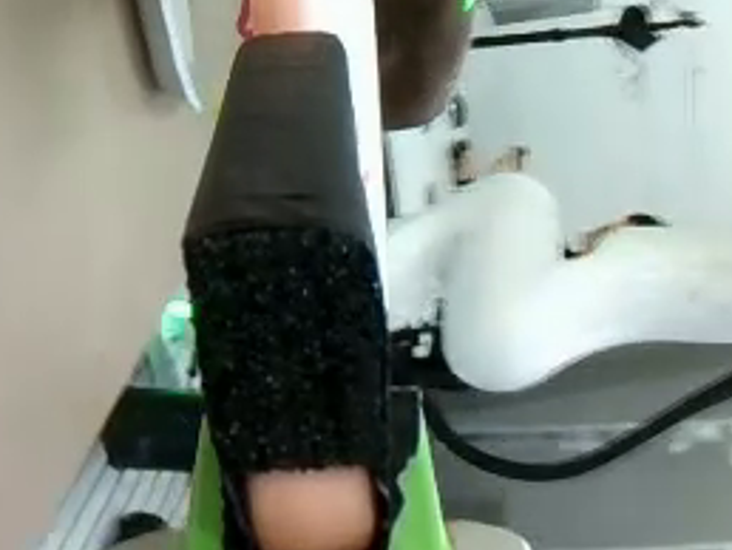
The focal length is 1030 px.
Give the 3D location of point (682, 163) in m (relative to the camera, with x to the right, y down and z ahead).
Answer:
(1.223, -0.404, 3.829)

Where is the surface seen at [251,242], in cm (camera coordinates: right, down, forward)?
(-1.1, -0.3, 9.5)

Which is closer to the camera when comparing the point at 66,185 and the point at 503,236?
the point at 66,185

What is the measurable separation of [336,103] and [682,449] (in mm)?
3858

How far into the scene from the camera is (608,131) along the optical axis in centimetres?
381.6

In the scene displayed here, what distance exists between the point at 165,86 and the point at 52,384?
22.9 cm

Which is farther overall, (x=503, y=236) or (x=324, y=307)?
(x=503, y=236)

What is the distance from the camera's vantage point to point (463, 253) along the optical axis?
0.98m

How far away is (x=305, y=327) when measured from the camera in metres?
0.10

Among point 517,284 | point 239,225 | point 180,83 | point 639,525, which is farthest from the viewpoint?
point 639,525

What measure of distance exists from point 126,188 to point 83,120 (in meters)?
0.07

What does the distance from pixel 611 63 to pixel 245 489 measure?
3.75 m

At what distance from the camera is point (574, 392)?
405.9 centimetres

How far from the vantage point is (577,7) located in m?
2.67

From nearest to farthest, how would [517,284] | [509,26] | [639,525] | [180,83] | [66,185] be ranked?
[66,185] → [180,83] → [517,284] → [509,26] → [639,525]

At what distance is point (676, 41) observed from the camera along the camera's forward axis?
3.56m

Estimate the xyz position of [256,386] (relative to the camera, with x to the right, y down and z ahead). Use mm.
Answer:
(-11, 11, 102)

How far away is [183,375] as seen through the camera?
1.00 meters

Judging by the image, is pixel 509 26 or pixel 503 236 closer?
pixel 503 236

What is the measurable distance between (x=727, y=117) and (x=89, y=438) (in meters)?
3.53

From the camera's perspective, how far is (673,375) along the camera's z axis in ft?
13.25

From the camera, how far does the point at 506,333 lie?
909 millimetres

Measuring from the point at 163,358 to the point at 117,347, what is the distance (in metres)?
0.37
